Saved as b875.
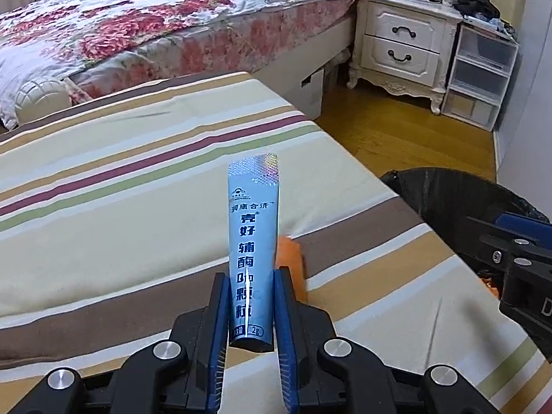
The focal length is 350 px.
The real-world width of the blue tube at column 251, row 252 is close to 17 mm.
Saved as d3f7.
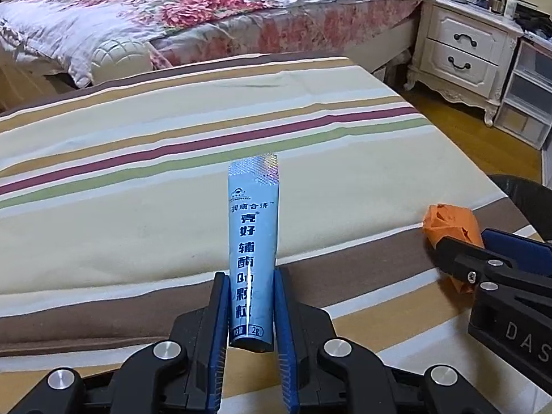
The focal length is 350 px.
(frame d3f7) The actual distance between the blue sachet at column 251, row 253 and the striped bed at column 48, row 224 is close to 155 mm.
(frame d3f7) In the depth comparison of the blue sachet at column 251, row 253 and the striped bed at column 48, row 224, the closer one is the blue sachet.
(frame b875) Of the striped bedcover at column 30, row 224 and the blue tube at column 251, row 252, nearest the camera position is the blue tube.
